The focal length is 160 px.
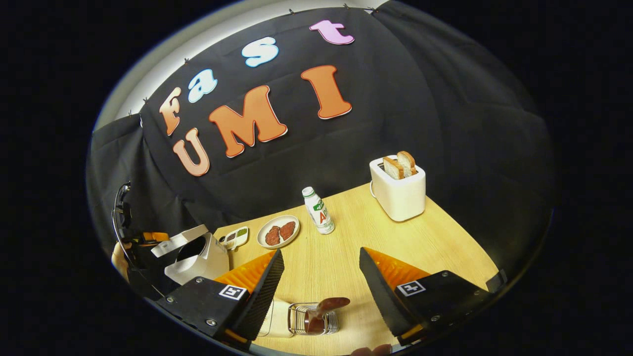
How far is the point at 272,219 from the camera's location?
77.1 cm

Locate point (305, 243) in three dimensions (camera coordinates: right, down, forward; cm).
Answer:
(-4.5, 24.4, 51.9)

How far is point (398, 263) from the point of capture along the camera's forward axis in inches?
4.04

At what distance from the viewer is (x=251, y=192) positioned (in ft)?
2.79

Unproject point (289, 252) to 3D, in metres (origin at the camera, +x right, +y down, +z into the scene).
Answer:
(-0.103, 0.280, 0.497)

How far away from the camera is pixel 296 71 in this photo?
0.56m

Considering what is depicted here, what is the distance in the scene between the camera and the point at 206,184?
833mm

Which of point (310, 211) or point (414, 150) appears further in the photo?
point (414, 150)

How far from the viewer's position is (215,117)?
2.121 ft

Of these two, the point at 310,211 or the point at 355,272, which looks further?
the point at 310,211

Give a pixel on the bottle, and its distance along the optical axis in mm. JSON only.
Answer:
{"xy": [318, 210], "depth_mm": 479}

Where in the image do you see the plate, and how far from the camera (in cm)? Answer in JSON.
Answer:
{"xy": [278, 231], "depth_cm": 63.1}

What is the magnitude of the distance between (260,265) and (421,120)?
0.89 metres

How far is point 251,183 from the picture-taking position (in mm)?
825

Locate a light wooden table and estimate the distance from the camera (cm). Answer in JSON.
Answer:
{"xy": [346, 257], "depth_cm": 39.2}

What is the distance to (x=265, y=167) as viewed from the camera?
0.78 metres

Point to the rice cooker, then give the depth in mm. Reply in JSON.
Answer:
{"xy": [196, 258], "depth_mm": 296}

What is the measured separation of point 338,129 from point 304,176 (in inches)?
12.20

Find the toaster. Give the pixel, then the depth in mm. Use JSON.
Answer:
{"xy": [398, 185], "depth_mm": 366}

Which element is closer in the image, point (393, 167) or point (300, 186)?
point (393, 167)

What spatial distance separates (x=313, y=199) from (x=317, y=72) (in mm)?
639

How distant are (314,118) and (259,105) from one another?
0.28 metres

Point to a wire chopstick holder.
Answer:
[312, 319]
